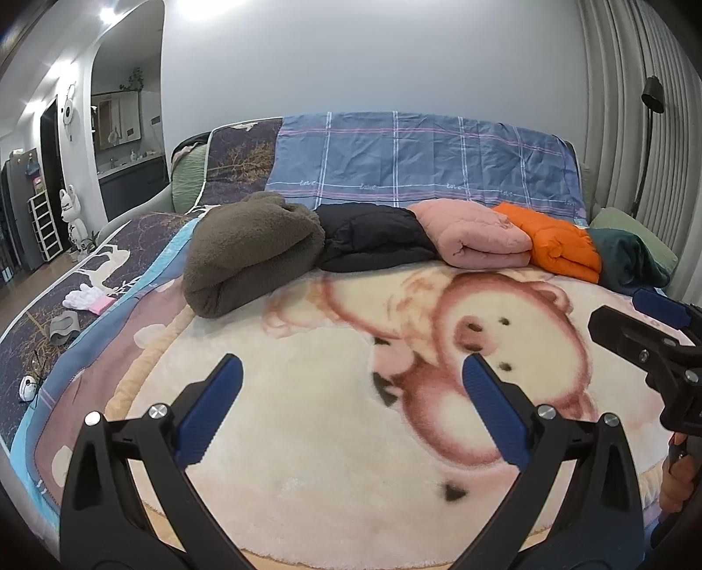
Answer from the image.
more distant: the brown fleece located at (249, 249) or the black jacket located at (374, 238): black jacket
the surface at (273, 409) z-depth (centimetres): 25.3
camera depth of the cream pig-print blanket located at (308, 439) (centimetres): 22.5
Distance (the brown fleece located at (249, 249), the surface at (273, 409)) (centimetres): 24.2
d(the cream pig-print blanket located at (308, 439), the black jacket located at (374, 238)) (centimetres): 34.0
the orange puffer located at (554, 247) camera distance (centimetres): 41.5
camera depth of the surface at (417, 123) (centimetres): 106.3
